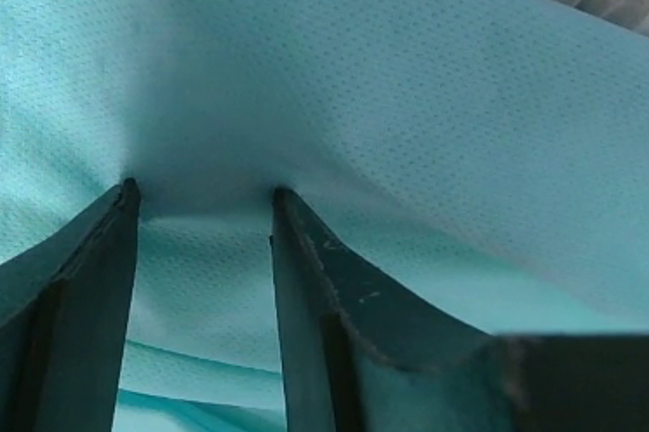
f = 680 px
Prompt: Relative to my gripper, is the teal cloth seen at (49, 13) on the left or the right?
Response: left

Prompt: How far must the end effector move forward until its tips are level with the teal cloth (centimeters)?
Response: 1 cm

